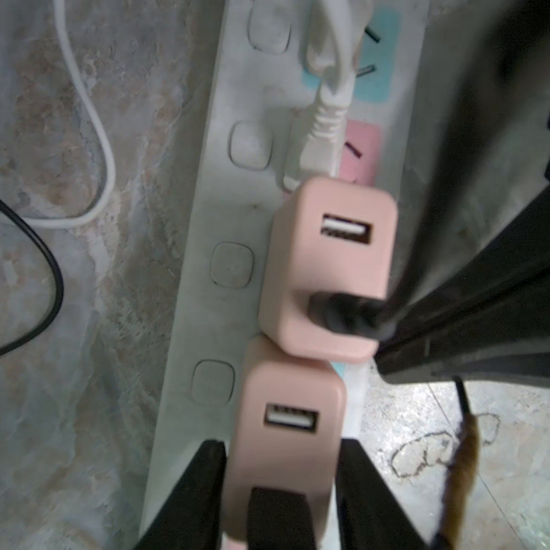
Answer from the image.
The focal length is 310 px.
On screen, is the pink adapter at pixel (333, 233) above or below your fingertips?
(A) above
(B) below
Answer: A
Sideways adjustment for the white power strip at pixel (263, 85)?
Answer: 0.3 inches to the left
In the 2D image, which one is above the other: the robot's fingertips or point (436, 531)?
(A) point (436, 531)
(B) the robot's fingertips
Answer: B
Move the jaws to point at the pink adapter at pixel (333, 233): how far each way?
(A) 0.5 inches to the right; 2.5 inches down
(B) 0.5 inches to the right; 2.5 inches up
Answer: B
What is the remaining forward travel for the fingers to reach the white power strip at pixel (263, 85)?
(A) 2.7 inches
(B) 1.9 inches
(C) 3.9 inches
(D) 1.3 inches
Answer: A
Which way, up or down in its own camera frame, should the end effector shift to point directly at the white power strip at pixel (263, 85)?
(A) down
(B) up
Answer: B
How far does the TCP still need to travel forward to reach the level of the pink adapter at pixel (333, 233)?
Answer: 0.3 inches
